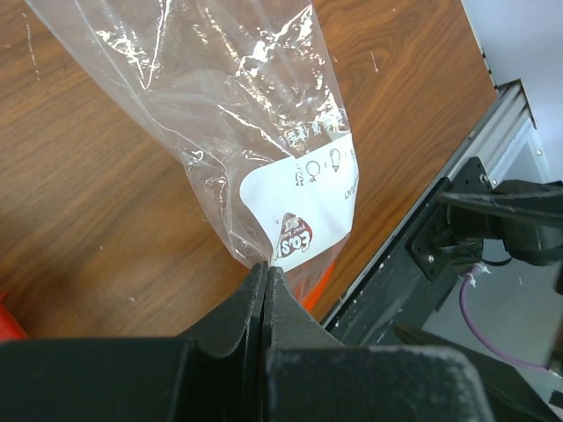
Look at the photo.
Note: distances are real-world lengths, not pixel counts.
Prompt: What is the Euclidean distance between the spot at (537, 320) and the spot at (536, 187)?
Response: About 37.7 cm.

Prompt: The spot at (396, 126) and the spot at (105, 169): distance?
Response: About 33.1 cm.

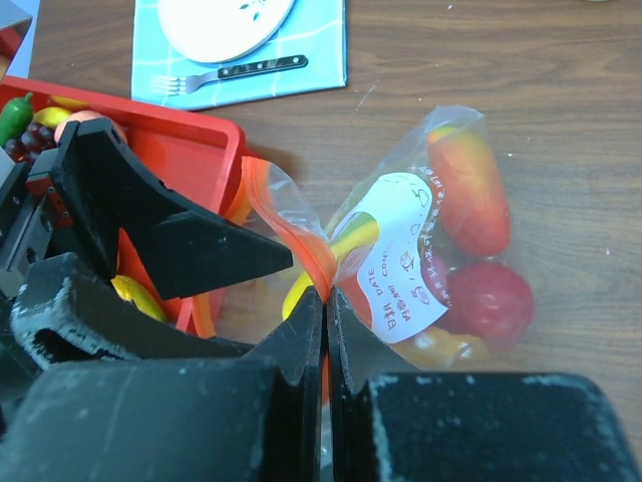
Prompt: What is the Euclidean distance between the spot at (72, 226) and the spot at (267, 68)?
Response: About 37.2 cm.

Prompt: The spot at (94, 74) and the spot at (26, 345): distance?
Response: About 62.8 cm.

